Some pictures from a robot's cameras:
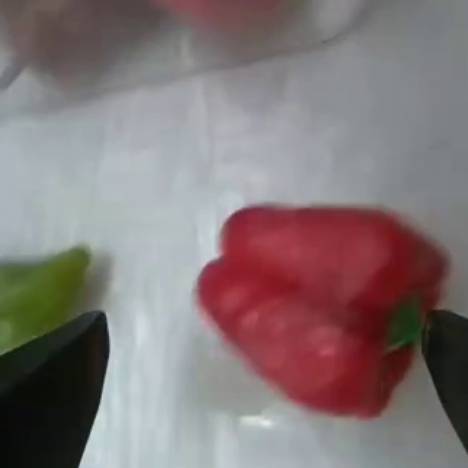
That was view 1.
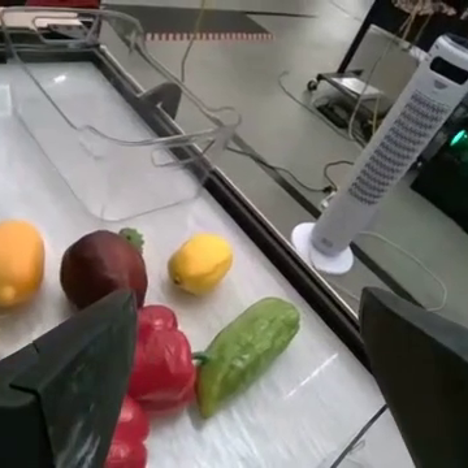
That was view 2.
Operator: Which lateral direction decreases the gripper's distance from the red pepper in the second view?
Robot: Left.
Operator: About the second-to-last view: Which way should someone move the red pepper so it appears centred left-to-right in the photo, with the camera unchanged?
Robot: Left.
